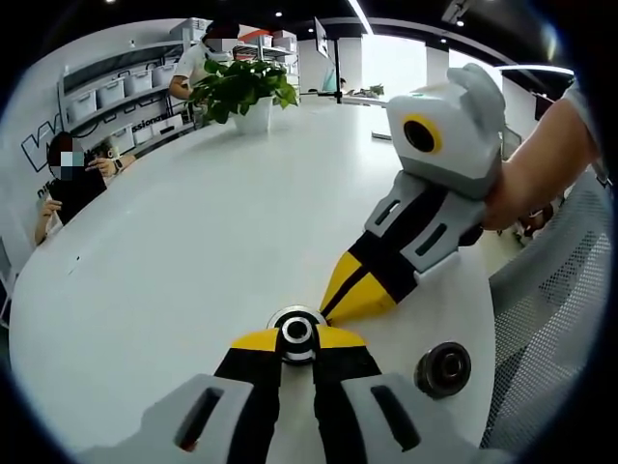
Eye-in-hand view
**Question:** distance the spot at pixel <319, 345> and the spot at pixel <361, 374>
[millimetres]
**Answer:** 30 mm

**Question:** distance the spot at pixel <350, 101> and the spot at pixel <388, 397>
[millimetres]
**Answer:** 3634 mm

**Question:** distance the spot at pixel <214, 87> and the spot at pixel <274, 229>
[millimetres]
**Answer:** 584 mm

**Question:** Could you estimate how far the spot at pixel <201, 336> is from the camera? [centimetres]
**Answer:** 13.9 cm

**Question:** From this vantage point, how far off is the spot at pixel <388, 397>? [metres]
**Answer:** 0.047 m

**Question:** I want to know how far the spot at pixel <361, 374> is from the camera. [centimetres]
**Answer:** 6.6 cm

